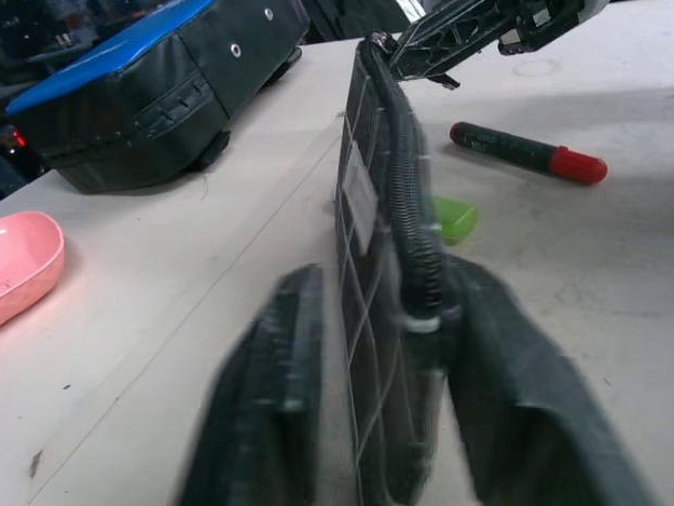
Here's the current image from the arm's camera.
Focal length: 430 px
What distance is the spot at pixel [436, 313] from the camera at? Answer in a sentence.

From the look of it, the spot at pixel [436, 313] is 72 mm from the camera.

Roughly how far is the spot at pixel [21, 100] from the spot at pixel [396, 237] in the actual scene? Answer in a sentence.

Between the spot at pixel [21, 100] and the spot at pixel [396, 237], the distance is 462 mm.

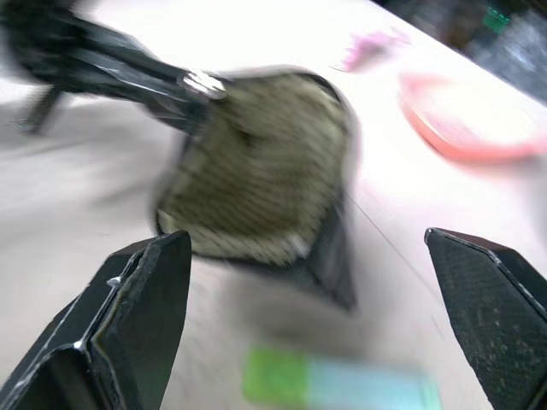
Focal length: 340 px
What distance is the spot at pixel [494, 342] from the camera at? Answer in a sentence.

From the look of it, the spot at pixel [494, 342] is 71 mm from the camera.

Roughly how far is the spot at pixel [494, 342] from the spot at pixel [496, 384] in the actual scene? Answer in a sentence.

Between the spot at pixel [494, 342] and the spot at pixel [496, 384], the distance is 9 mm.

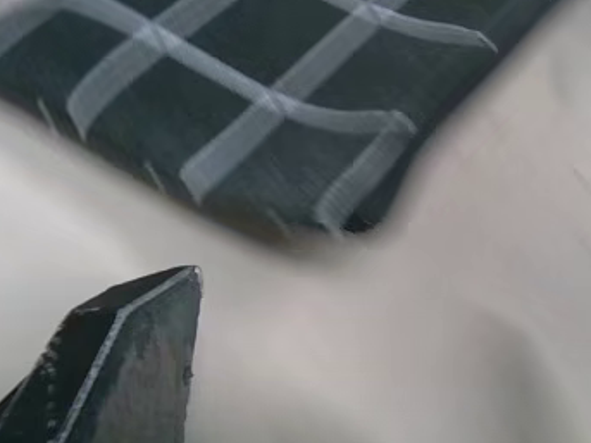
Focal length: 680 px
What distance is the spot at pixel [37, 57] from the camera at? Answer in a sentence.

From the look of it, the spot at pixel [37, 57] is 180 mm from the camera.

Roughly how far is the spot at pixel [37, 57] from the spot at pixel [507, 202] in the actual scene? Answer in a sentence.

Between the spot at pixel [37, 57] and the spot at pixel [507, 202], the distance is 123 mm.

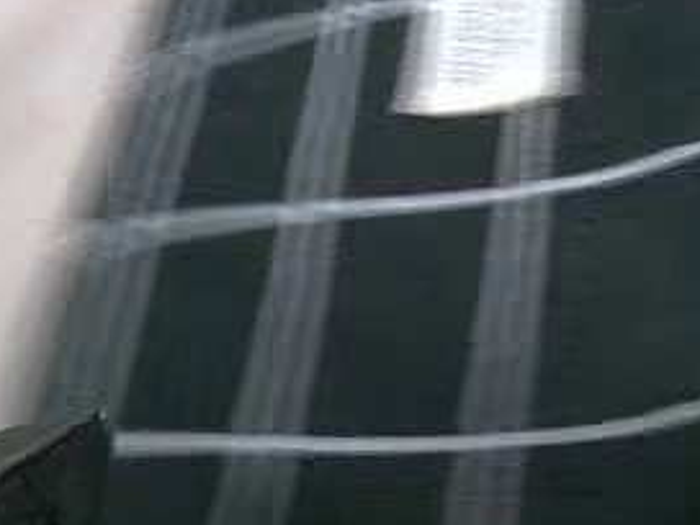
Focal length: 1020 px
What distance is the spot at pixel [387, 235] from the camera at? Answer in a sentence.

From the look of it, the spot at pixel [387, 235] is 145 mm from the camera.

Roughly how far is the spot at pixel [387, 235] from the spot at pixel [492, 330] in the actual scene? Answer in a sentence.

Between the spot at pixel [387, 235] and the spot at pixel [492, 330], the distance is 25 mm.

